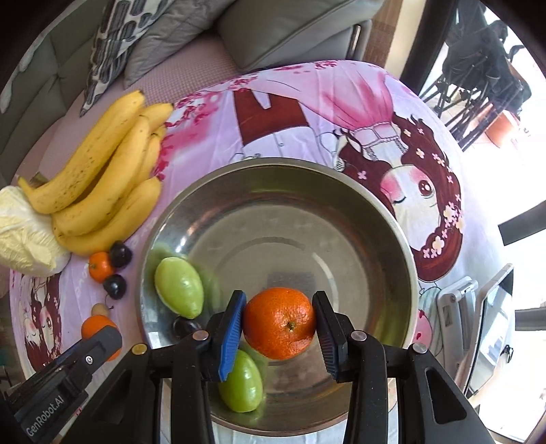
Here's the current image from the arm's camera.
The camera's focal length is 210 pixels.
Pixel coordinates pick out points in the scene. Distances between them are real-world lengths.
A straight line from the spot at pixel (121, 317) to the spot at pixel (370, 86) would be 43.8 cm long.
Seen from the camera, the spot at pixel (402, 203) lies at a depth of 17.7 cm.
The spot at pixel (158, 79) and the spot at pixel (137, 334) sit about 42.7 cm from each other.
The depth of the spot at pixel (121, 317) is 17.4 cm.
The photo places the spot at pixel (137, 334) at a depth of 16.9 cm.
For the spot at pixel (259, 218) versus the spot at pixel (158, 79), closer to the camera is the spot at pixel (259, 218).
